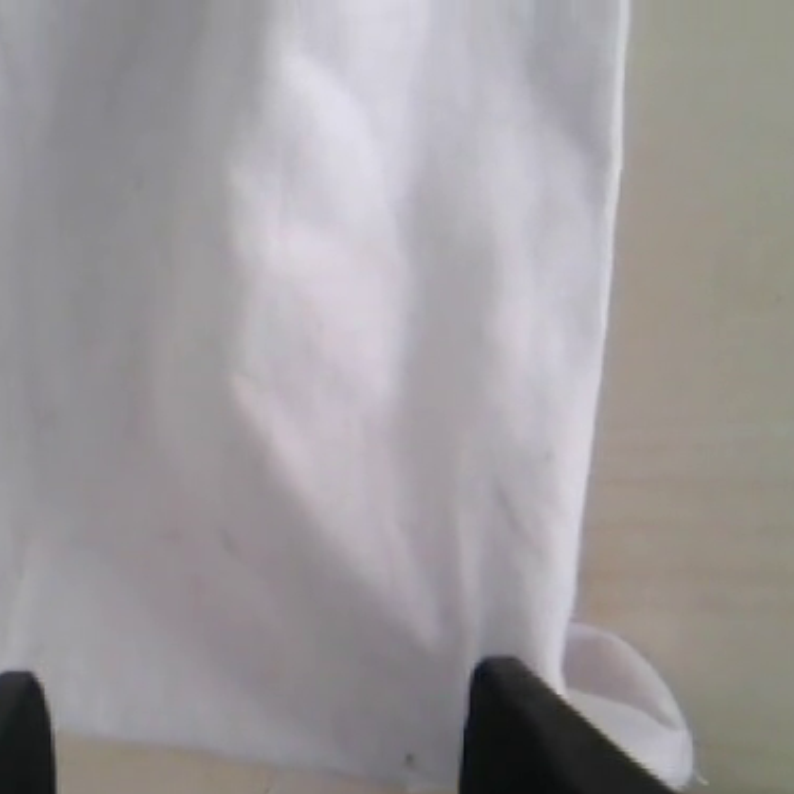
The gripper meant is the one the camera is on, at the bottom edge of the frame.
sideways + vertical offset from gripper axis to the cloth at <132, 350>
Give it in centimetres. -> left: 2.2 cm, up: 2.7 cm
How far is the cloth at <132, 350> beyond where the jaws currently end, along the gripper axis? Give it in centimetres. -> 8.4 cm
